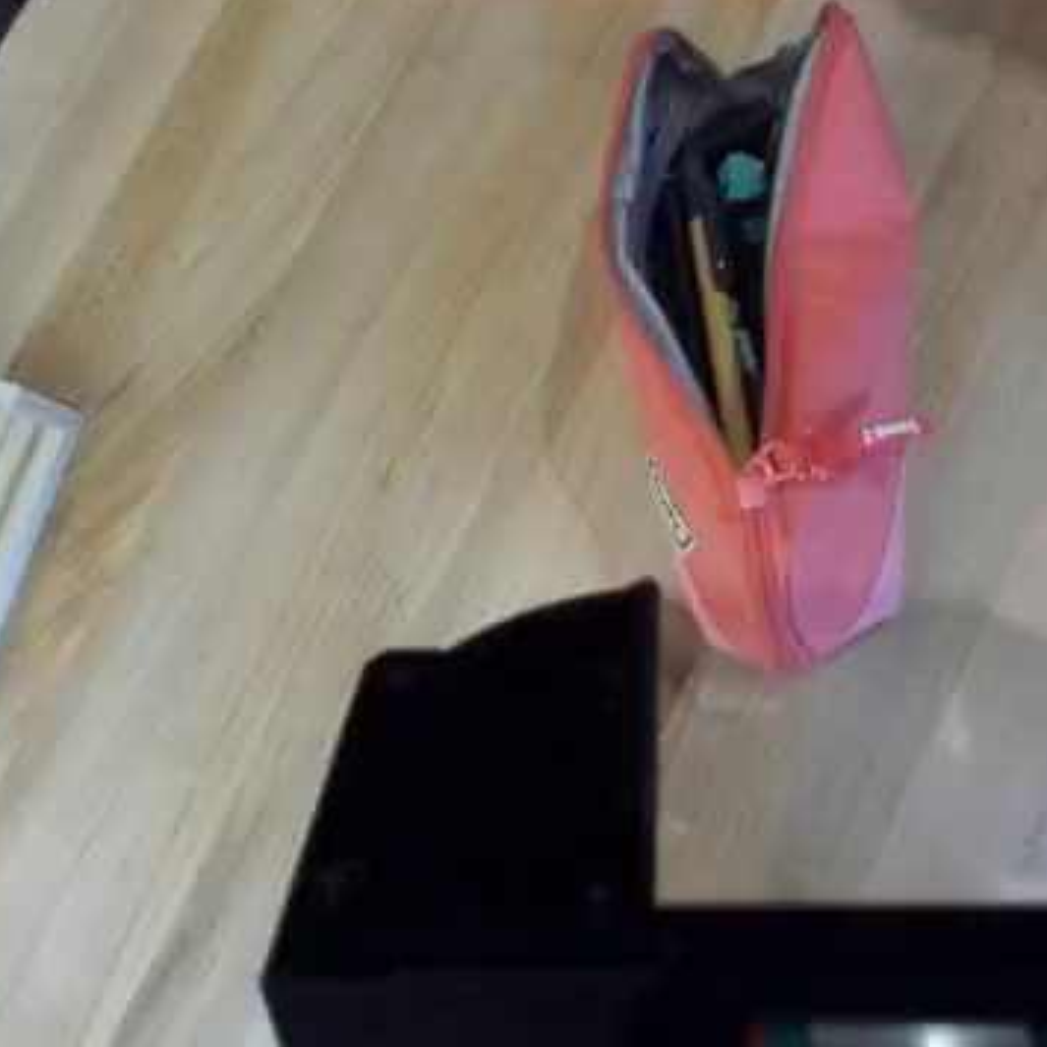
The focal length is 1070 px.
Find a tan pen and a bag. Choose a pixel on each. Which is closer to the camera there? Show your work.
Tan pen: at (718, 322), depth ≈ 39.5 cm
Bag: at (777, 370), depth ≈ 34.0 cm
Comparison: 34.0 < 39.5
Closer to the camera: bag
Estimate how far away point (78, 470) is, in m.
0.449
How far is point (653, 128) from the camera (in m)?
0.387
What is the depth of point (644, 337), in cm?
33.4
